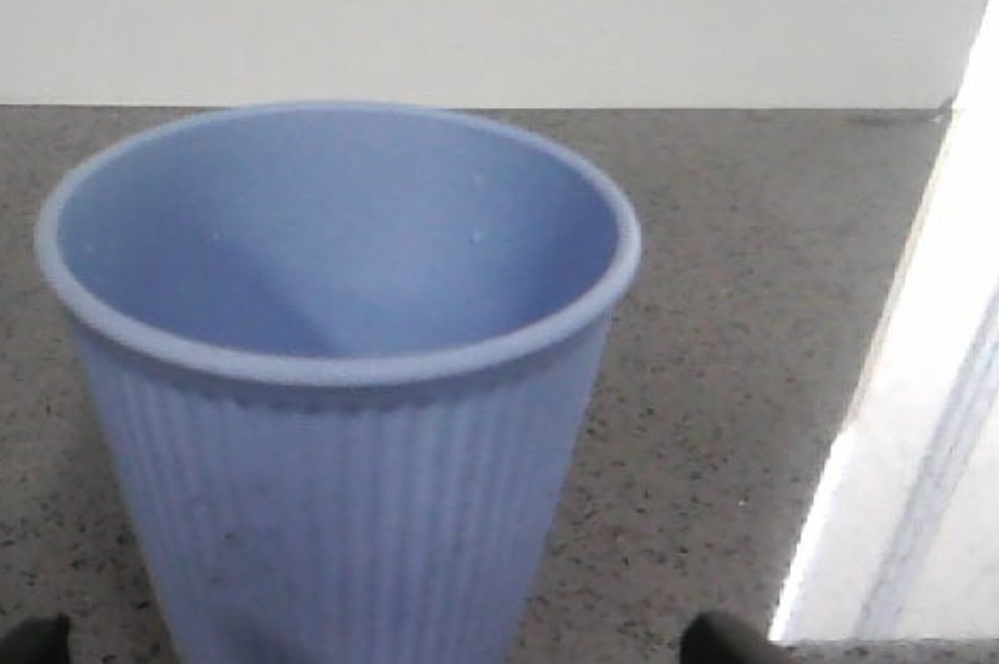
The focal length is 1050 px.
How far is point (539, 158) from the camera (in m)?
0.167
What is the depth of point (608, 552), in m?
0.245
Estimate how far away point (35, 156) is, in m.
0.415
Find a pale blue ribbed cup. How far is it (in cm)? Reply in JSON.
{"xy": [341, 307], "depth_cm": 19.3}
